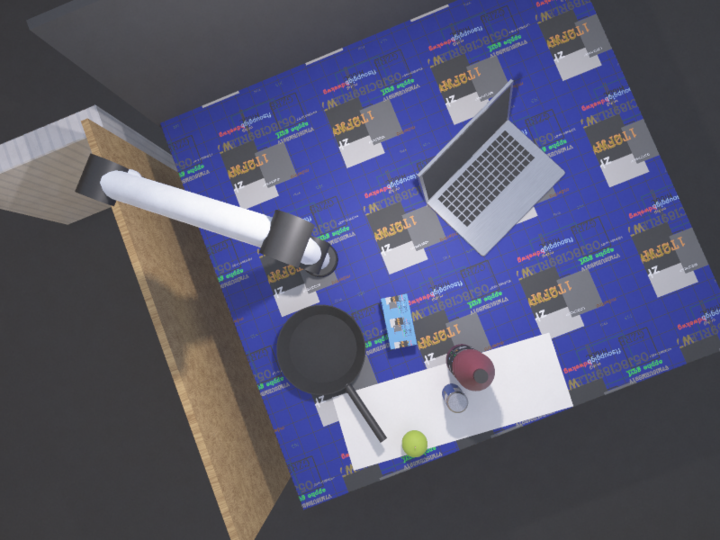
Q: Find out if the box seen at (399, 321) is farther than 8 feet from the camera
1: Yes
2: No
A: 2
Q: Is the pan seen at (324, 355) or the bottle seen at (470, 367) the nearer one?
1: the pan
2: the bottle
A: 2
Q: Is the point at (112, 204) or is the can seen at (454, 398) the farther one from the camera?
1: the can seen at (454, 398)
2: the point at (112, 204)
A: 1
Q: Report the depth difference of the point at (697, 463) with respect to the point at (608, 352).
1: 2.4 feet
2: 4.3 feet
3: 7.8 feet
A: 1
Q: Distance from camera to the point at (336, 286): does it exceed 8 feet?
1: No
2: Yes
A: 1
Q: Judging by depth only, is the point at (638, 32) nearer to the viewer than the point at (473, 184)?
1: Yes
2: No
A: 2
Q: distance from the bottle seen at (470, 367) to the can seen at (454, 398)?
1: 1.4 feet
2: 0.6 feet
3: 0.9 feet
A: 2
